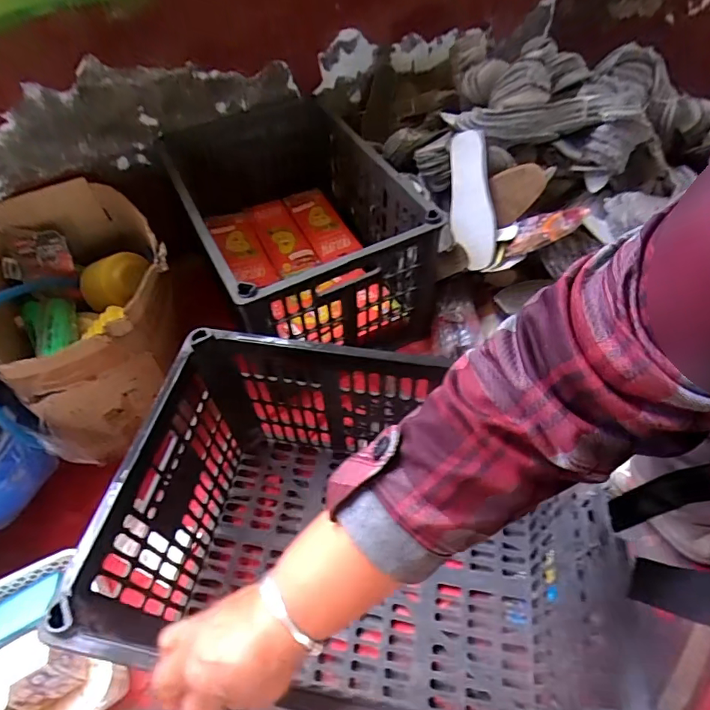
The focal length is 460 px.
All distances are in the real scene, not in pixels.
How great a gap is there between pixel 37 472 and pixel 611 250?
76.8 centimetres

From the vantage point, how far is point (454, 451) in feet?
0.919

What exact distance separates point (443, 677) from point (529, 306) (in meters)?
0.521

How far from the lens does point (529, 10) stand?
126.9 cm

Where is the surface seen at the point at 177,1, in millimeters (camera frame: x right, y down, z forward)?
(-348, -694, 908)

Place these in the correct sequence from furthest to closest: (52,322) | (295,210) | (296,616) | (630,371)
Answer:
(295,210) > (52,322) > (296,616) > (630,371)

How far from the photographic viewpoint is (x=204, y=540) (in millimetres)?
672

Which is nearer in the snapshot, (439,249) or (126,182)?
(439,249)

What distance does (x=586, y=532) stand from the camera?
0.459 m

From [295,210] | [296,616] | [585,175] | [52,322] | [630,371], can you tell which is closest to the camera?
[630,371]

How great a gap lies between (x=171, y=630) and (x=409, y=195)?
69.4cm

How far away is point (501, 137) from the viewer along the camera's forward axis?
0.790 m

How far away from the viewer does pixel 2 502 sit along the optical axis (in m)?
0.624

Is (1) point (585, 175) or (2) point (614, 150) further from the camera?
(1) point (585, 175)

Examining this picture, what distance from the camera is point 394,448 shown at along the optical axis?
295mm

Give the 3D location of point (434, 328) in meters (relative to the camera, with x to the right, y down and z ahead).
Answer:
(0.150, -0.050, 0.870)

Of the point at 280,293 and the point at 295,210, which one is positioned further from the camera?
the point at 295,210

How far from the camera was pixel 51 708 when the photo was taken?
0.547 m

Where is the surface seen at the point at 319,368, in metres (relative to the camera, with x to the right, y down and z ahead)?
(-0.045, 0.018, 0.591)

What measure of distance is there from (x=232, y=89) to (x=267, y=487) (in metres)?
0.809

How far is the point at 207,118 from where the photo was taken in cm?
97.5

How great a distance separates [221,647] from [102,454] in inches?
21.51

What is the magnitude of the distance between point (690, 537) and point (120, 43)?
1.206m
